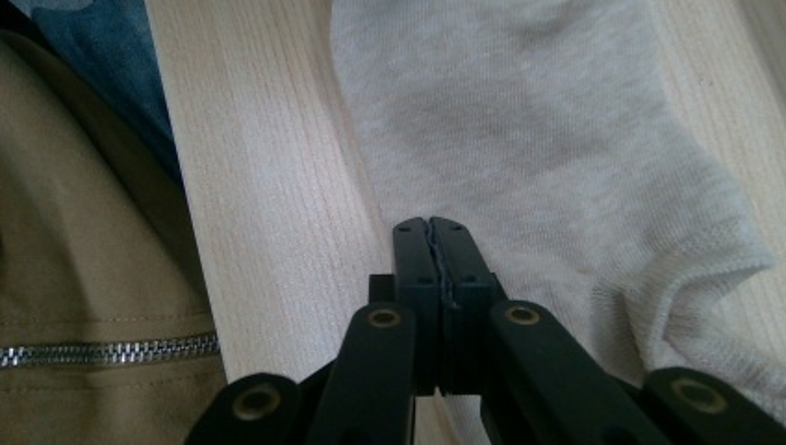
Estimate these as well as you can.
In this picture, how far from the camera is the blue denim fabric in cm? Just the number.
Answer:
20.2
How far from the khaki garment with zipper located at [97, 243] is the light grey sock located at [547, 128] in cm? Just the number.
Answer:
15.3
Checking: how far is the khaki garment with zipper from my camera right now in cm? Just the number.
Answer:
13.9
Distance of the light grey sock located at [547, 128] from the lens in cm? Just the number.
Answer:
11.5
